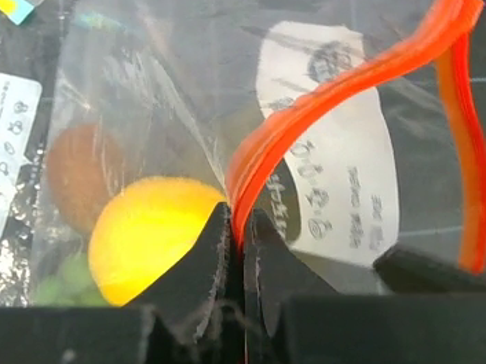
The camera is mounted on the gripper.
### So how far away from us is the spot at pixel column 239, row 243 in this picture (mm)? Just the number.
127

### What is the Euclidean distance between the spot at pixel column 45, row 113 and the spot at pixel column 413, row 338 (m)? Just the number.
0.360

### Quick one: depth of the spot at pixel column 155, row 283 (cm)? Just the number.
9.5

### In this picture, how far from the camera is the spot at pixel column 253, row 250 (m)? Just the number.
0.113

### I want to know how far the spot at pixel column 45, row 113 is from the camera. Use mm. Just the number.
360

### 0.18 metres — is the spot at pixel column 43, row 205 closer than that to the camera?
No.

